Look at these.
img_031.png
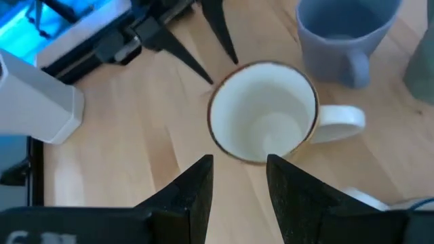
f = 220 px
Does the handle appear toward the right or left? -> right
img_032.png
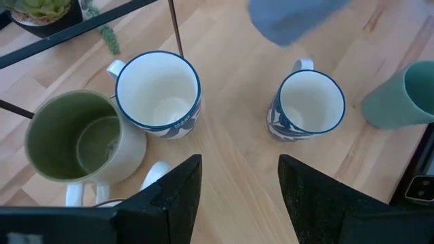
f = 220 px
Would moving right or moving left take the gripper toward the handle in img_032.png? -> right
